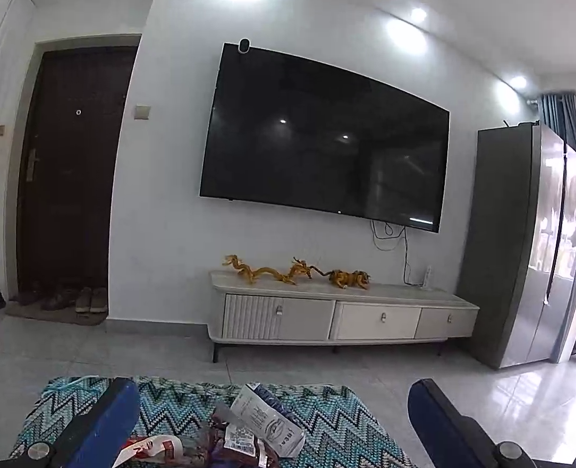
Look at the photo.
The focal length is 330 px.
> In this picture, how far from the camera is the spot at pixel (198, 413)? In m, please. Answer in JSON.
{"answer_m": 0.46}
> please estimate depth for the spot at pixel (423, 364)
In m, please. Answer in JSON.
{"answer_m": 1.82}
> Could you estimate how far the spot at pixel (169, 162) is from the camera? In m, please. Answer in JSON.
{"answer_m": 1.64}
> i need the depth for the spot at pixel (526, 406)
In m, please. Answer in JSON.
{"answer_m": 1.32}
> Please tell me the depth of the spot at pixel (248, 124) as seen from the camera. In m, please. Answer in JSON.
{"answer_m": 1.66}
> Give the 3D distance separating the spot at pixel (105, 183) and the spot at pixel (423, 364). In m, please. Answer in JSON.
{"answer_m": 2.48}
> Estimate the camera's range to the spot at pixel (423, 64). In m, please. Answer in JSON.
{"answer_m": 2.00}
